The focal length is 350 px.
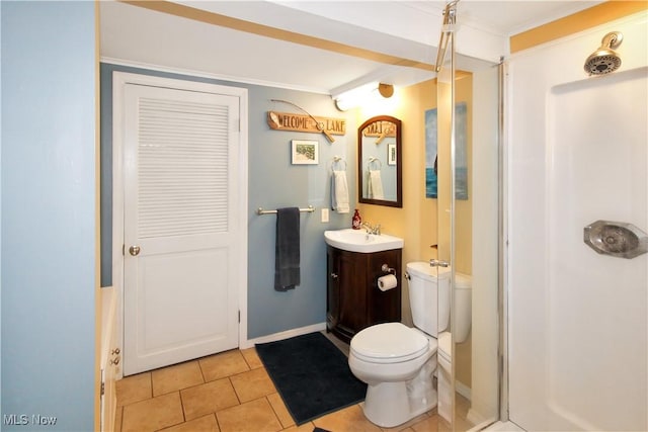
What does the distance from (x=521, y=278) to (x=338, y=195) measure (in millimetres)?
1667

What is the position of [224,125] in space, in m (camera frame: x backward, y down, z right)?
(-2.73, -0.71, -0.79)

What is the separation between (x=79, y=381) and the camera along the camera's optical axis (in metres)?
0.91

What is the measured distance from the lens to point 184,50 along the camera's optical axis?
2189 mm

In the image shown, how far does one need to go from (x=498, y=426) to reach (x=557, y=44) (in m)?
2.00

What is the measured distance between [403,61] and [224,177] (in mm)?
1588

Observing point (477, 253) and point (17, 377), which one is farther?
point (477, 253)

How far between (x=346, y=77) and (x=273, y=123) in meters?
0.70

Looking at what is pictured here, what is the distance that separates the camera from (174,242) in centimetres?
261

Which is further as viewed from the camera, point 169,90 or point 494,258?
point 169,90

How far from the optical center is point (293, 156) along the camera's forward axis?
3008 millimetres

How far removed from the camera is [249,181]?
2.85m

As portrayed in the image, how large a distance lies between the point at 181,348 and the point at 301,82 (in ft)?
7.68

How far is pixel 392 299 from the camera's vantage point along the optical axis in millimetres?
2779

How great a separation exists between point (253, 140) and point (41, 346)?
220 centimetres

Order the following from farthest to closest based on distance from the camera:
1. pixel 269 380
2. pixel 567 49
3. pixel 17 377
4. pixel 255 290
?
pixel 255 290, pixel 269 380, pixel 567 49, pixel 17 377

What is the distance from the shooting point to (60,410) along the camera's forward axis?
89cm

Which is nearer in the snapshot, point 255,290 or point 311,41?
point 311,41

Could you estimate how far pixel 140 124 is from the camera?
245cm

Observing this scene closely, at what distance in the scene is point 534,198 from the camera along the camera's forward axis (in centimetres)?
179

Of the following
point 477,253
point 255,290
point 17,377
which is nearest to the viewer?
point 17,377

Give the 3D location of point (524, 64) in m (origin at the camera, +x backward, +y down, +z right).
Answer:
(-1.77, -0.78, 1.03)

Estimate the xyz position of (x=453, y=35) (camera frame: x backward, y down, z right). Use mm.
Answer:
(-1491, -776, 556)
